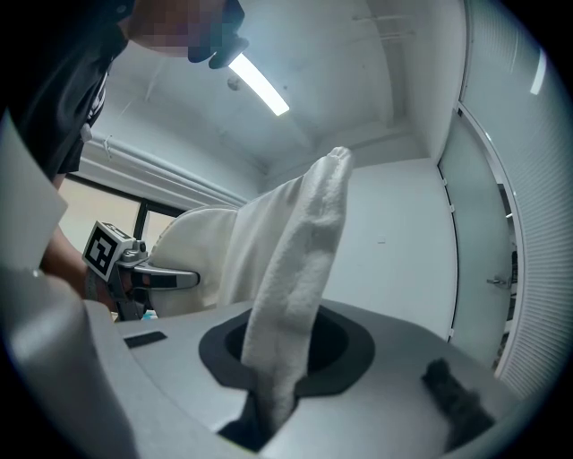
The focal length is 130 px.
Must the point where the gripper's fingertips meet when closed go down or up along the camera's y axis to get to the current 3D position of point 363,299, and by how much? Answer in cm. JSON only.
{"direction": "down", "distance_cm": 85.9}

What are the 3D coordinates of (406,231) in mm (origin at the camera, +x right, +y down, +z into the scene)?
(1474, 37, 1362)

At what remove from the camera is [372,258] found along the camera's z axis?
1.54 metres

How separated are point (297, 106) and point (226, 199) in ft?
6.61

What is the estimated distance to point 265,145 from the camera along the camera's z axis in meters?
2.64

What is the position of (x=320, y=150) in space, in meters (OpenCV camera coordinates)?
(0.661, -1.582, 2.462)

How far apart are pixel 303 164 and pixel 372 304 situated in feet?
8.80

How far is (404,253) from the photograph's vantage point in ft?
4.35

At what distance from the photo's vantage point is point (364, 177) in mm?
1821

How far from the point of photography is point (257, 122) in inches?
82.43

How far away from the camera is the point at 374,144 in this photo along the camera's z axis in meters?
1.80

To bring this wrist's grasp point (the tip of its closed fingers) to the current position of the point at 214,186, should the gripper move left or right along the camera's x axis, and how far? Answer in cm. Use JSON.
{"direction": "left", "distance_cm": 106.8}

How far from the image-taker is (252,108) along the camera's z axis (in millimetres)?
1830

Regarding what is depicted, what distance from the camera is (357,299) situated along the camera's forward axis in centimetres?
152.7

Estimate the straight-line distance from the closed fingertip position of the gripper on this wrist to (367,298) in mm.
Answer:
1891

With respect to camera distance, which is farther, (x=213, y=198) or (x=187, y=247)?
(x=213, y=198)

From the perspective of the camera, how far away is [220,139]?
225.5 cm

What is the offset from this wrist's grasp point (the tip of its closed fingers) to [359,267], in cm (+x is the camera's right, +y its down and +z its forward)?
(95.5, 45.7, 151.1)

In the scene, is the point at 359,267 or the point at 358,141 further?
the point at 358,141

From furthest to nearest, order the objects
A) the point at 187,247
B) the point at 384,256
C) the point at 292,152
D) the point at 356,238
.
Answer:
the point at 292,152 → the point at 356,238 → the point at 384,256 → the point at 187,247

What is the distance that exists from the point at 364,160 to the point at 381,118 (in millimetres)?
1002

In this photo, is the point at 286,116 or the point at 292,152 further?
the point at 292,152

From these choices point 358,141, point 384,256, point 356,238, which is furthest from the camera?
point 358,141

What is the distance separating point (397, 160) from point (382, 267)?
61.45 inches

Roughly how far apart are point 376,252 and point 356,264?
297mm

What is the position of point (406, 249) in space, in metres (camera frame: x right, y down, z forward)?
(1.452, 0.254, 1.317)

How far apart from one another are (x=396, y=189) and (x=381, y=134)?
1163 mm
